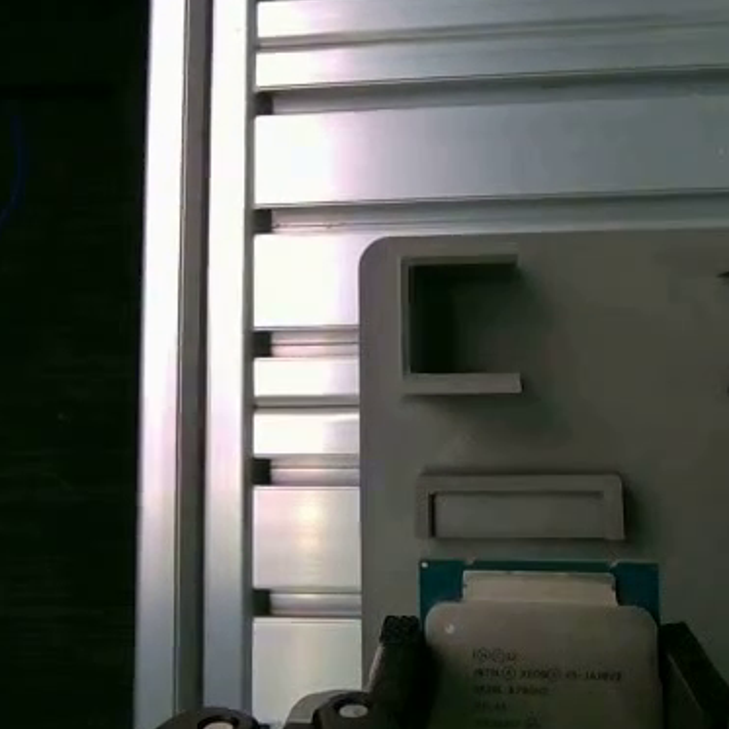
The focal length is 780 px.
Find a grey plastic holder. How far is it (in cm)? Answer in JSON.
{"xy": [458, 505], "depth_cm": 21.7}
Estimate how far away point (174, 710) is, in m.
0.234
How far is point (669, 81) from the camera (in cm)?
24.3
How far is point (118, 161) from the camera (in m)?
1.132
